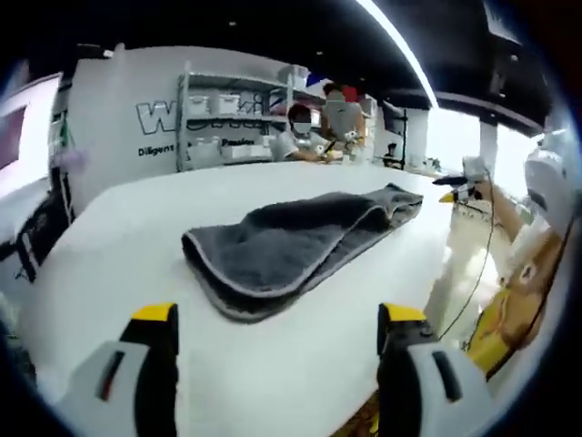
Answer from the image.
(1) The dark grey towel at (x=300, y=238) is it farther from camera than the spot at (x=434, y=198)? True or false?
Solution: false
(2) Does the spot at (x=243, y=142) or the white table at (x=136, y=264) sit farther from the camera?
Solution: the spot at (x=243, y=142)
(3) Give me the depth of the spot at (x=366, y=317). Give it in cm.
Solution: about 15.5 centimeters
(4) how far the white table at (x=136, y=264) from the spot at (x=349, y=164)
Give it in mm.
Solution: about 1502 millimeters
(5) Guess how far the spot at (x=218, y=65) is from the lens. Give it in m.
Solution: about 2.077 meters
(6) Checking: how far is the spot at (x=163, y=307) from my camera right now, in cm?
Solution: about 8.9 centimeters
